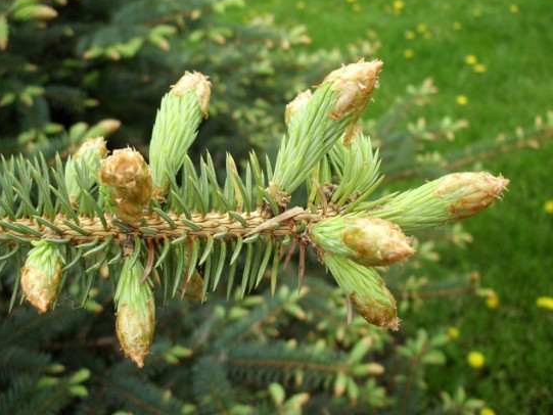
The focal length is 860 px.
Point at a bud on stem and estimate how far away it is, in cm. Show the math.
Pixel: (323, 124)
Edge pixels: (270, 193), (375, 60)
Span in the image = sqrt((375 - 270)^2 + (193 - 60)^2) = 169 px
True span ≈ 4.3 cm
Distance from the camera = focal length * true span / span in the image = 860 * 4.3 / 169 = 21.9 cm
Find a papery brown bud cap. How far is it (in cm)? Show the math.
Pixel: (469, 192)
Edge pixels: (436, 195), (509, 182)
Span in the image = sqrt((509 - 436)^2 + (195 - 182)^2) = 74 px
True span ≈ 1.8 cm
Distance from the camera = focal length * true span / span in the image = 860 * 1.8 / 74 = 20.9 cm
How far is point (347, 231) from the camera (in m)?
0.198
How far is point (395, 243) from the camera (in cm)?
19.2
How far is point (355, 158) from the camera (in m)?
0.228
